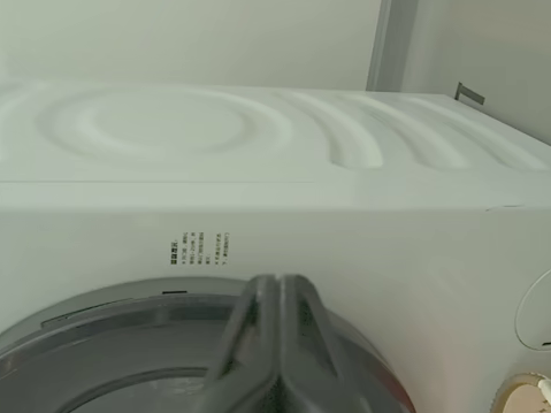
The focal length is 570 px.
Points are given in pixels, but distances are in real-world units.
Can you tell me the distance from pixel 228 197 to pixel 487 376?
306 millimetres

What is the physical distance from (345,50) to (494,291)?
0.630 m

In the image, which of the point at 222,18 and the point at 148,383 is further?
the point at 222,18

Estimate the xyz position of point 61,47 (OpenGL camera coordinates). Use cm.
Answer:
(-34.7, 25.6, -94.2)

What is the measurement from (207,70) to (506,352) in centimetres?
68.5

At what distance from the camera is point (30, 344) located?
1.323ft

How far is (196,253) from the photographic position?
0.449 metres

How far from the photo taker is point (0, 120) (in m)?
0.589

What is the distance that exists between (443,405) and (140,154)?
0.371 metres

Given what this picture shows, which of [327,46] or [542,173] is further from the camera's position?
[327,46]

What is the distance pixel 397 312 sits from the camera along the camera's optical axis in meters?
0.492

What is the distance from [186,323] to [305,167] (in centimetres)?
18.6

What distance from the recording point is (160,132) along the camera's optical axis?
0.583 m

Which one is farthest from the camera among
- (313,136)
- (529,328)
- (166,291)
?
(313,136)

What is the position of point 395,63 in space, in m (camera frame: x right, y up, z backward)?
(0.204, 0.247, -1.032)

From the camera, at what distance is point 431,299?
1.611 feet

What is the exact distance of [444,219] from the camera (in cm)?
46.7

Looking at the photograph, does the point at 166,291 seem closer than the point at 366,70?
Yes

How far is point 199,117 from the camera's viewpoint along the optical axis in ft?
2.151

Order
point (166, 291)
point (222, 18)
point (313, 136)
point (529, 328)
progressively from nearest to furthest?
1. point (166, 291)
2. point (529, 328)
3. point (313, 136)
4. point (222, 18)

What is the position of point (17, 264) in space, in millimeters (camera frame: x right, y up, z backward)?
(-199, -42, -428)

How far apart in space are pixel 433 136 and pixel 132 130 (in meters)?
0.327

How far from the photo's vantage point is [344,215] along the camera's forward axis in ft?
1.486
